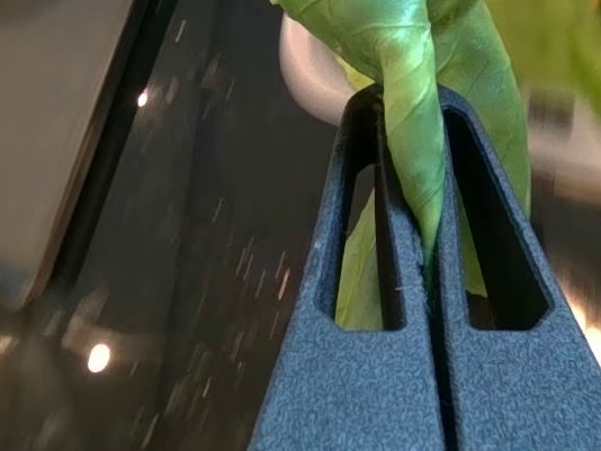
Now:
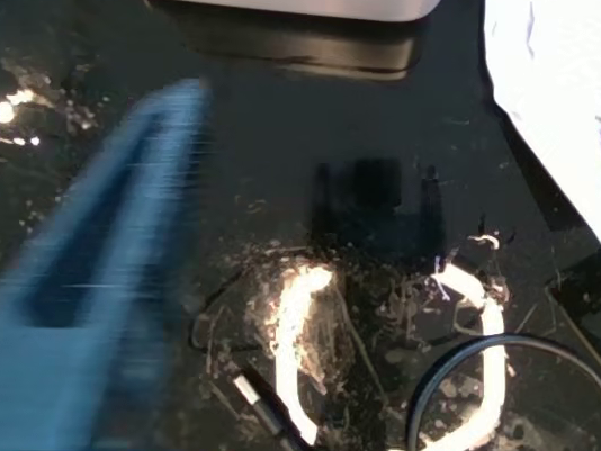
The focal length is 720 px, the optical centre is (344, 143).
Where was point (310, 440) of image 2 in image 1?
out of view
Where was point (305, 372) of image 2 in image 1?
out of view
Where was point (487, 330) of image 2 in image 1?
out of view
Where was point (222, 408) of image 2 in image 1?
out of view
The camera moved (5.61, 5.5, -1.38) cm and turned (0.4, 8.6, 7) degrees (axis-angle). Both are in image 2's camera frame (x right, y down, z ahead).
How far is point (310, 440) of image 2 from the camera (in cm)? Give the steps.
Same point in image 1: out of view, so can't triangulate
Depth by eye ≈ 29.2 cm
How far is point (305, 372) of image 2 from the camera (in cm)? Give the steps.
Same point in image 1: out of view, so can't triangulate
Depth by eye ≈ 29.5 cm
